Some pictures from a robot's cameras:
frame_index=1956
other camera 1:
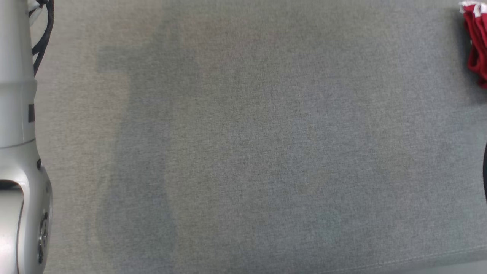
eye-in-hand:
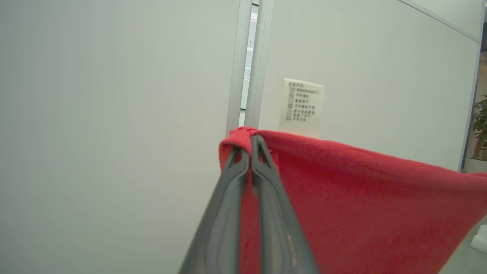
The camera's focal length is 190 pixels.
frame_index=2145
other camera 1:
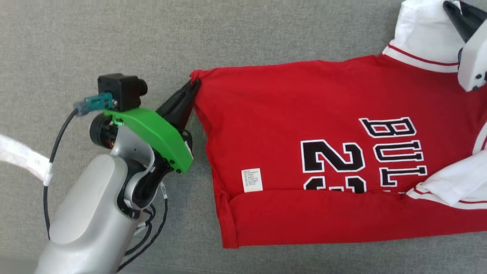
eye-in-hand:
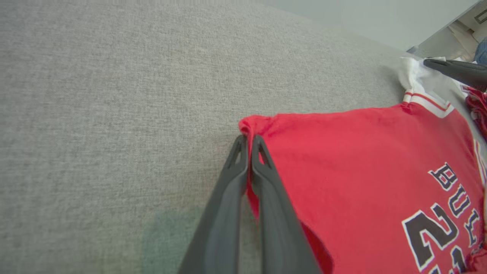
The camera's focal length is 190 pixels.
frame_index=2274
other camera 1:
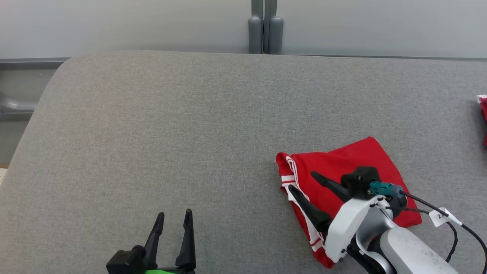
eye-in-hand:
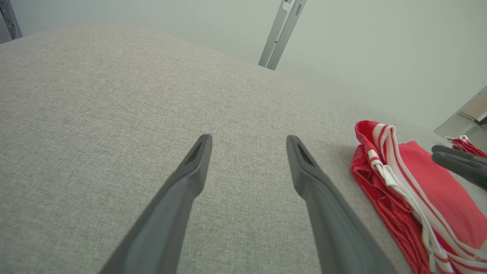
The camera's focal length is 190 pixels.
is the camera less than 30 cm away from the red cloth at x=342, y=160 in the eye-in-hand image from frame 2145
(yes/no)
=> Yes
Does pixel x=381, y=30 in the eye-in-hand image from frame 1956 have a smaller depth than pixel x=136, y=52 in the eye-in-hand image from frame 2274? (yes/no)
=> No
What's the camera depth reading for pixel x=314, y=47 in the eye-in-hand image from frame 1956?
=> Approximately 51.0 cm
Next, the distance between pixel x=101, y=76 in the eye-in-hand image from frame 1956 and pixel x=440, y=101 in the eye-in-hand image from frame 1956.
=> Approximately 106.4 cm
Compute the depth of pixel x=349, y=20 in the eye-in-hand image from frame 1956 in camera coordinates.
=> Approximately 52.7 cm
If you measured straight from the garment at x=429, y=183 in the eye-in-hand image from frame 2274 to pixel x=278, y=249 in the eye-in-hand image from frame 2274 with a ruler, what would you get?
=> Approximately 23.3 cm
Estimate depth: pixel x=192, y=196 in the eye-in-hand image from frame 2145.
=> Approximately 11.0 cm
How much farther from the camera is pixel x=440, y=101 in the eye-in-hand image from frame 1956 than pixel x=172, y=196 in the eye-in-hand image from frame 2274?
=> 57.9 cm
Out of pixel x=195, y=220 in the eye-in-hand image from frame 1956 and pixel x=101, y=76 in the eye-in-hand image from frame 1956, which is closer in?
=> Pixel x=101, y=76 in the eye-in-hand image from frame 1956
